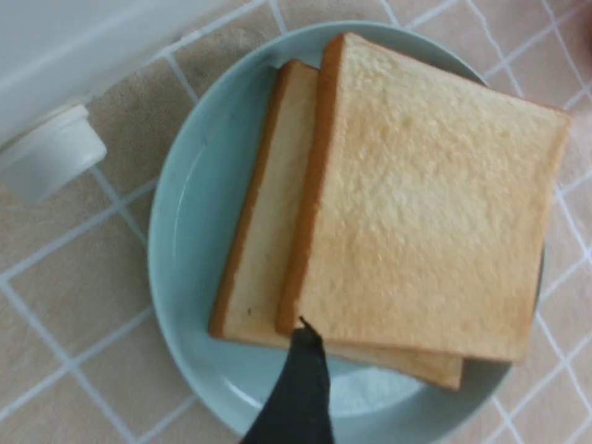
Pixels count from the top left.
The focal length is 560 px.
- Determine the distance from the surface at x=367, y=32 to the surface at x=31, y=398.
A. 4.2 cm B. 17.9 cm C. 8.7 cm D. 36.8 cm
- B
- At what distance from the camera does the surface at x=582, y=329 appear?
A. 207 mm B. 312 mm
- B
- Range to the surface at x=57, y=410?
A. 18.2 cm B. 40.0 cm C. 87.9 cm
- A
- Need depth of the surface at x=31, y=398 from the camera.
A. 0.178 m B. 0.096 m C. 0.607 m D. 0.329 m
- A
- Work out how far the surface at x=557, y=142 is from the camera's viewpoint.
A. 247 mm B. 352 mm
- A
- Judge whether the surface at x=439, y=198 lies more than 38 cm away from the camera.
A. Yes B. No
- B
